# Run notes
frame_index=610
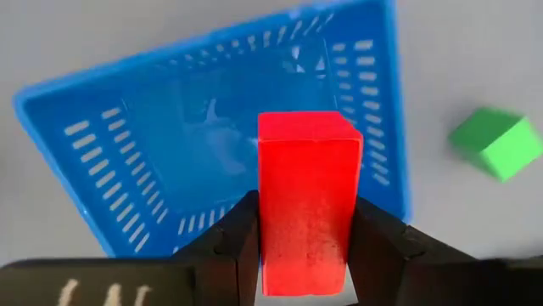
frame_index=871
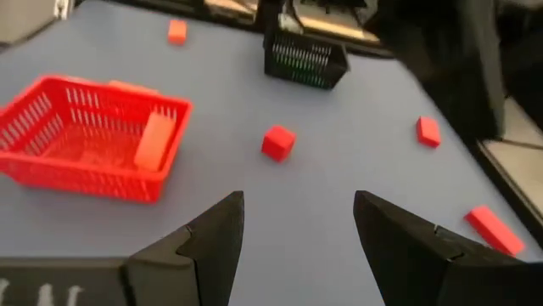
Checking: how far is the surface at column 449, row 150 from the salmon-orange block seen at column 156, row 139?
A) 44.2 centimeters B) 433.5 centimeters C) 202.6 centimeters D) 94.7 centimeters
A) 44.2 centimeters
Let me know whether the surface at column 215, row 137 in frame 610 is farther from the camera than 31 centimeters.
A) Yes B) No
B) No
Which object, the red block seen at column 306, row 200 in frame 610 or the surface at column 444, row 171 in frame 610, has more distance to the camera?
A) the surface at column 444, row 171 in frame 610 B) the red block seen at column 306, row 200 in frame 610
A) the surface at column 444, row 171 in frame 610
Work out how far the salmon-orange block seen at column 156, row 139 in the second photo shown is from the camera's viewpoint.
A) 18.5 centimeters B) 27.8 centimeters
B) 27.8 centimeters
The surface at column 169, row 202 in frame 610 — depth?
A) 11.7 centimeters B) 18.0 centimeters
B) 18.0 centimeters
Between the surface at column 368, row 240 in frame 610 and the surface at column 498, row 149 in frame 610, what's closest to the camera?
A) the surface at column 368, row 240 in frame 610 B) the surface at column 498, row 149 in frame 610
A) the surface at column 368, row 240 in frame 610
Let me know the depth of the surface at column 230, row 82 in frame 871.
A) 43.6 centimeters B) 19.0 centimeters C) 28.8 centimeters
A) 43.6 centimeters
